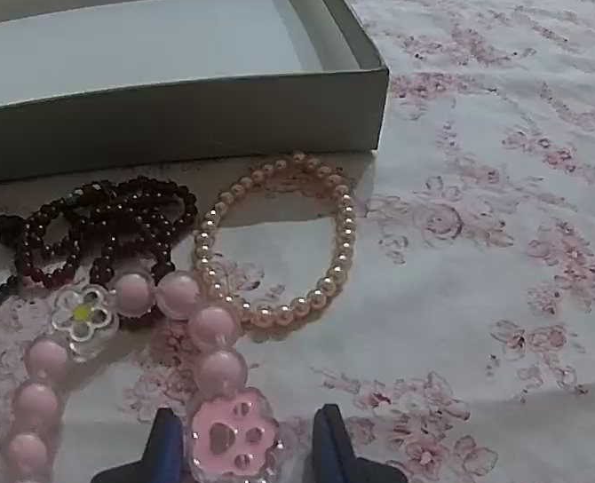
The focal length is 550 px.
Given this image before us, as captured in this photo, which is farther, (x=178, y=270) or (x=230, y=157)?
(x=230, y=157)

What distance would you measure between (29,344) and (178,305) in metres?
0.043

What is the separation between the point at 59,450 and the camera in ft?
0.383

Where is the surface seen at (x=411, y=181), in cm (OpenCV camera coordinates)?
(4.1, -2.2, 19.5)

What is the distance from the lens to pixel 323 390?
13.4cm

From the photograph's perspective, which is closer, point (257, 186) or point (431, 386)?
point (431, 386)

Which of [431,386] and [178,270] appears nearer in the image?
[431,386]

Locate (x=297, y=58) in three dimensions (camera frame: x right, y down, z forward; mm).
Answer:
(1, -89, 255)

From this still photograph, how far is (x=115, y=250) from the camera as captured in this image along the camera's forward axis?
16.1cm

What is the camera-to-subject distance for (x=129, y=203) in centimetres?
17.2

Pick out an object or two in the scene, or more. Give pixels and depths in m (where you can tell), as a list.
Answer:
- pinkish pearl bracelet (276, 246)
- pink bead bracelet (234, 451)
- empty grey tray (38, 157): 0.178 m

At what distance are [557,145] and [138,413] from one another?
20.2 cm

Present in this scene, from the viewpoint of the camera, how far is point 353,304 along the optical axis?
15.4 centimetres

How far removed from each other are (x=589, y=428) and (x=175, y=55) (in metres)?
0.237

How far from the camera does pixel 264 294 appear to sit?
0.155 m

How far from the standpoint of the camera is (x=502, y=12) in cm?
33.8

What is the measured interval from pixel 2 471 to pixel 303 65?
0.211 metres

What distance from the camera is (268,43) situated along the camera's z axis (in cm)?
26.7
